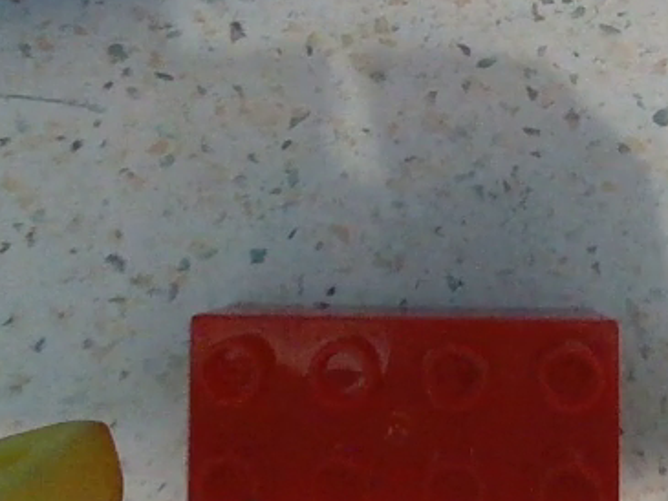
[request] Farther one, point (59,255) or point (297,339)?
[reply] Point (59,255)
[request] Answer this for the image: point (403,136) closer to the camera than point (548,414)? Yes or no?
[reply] No
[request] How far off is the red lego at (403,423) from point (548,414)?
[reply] Around 21 mm
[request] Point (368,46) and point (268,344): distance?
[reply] Around 54 mm
